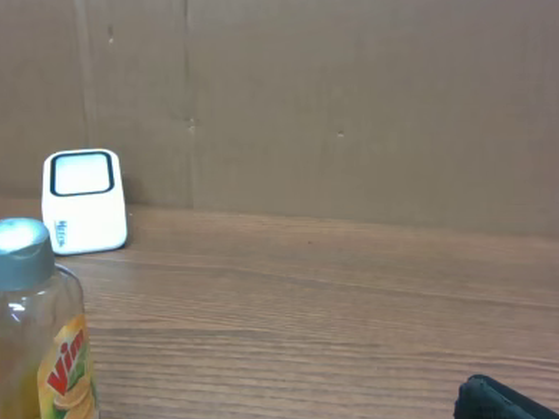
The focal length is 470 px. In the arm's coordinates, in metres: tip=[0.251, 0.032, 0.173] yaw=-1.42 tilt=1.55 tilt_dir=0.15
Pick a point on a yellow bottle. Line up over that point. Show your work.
Yellow bottle: at (33, 337)
Going straight down, the gripper lands: below the image
Gap right in the image ≈ -0.098 m
Gap up in the image ≈ 0.107 m
Image right, in the arm's axes = (cos(yaw), sin(yaw)) = (cos(-1.42), sin(-1.42)) = (0.150, -0.989)
Image up, in the arm's axes = (-sin(yaw), cos(yaw)) = (0.989, 0.150)
Move = gap right × image right + gap up × image up = -0.098 × (0.150, -0.989) + 0.107 × (0.989, 0.150) = (0.091, 0.113) m
Target = tip + move = (0.251, 0.032) + (0.091, 0.113) = (0.342, 0.145) m
Distance to move = √(0.091² + 0.113²) = 0.145 m
Lined up before the move (within 0.02 m)? 0.145 ≥ 0.02, so no
